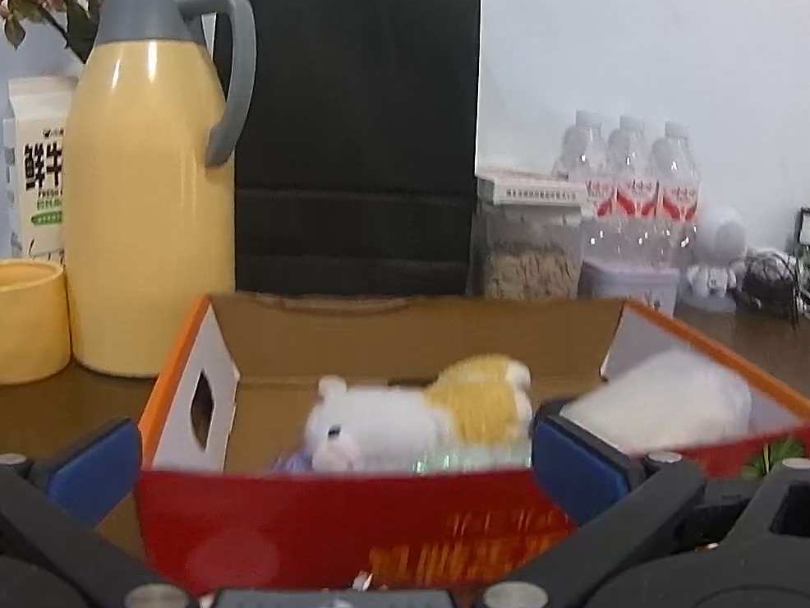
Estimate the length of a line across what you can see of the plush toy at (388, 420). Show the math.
Actual size: about 11.5 cm
Endpoints: (305, 432), (529, 401)
Apparent size = sqrt((529 - 305)^2 + (432 - 401)^2) = 226 px
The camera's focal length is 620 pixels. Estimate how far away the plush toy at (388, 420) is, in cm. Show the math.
Depth = focal length * actual size / apparent size = 620 * 11.5 / 226 = 31.5 cm
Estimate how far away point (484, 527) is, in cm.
21.9
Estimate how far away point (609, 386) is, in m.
0.279
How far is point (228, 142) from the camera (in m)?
0.420
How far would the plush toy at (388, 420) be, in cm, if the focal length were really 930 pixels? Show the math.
Depth = focal length * actual size / apparent size = 930 * 11.5 / 226 = 47.3 cm
